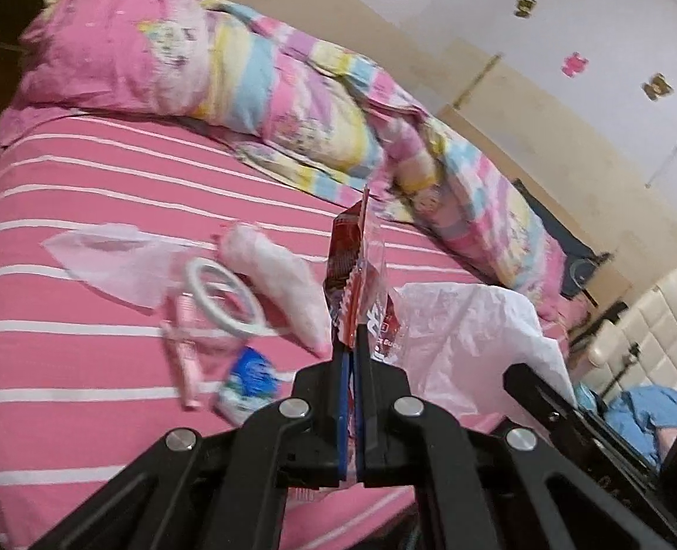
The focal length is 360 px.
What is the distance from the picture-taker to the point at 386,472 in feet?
0.232

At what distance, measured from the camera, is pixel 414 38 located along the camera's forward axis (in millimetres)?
1901

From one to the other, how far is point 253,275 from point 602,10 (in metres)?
2.511

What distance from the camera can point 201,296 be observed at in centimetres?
32.1

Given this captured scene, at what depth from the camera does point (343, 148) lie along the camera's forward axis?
2.552 ft

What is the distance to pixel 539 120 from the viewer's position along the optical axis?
1.706m

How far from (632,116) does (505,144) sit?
31.77 inches

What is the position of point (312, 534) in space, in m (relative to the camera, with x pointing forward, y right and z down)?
(0.306, -0.029, 0.272)

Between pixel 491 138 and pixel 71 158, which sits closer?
pixel 71 158

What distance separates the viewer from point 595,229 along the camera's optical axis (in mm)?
1512

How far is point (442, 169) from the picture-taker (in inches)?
34.65

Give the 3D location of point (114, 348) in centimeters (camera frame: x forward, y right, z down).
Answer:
(28.3, -20.6, 7.2)

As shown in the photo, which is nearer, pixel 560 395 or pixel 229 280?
pixel 560 395

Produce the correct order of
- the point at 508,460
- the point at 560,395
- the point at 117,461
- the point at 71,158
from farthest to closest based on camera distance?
the point at 71,158, the point at 117,461, the point at 560,395, the point at 508,460

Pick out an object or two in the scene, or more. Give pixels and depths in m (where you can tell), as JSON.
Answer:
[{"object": "thin clear sheet", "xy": [112, 257]}, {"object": "bed", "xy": [59, 322], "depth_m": 0.257}, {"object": "tape ring", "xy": [224, 299]}, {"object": "red snack wrapper", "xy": [361, 284], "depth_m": 0.127}, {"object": "folded cloth", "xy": [282, 287], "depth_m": 0.422}, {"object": "small blue packet", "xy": [250, 378], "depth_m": 0.329}]

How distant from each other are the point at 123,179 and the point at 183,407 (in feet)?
1.071

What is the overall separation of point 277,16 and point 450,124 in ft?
4.156

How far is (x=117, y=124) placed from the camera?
494 mm
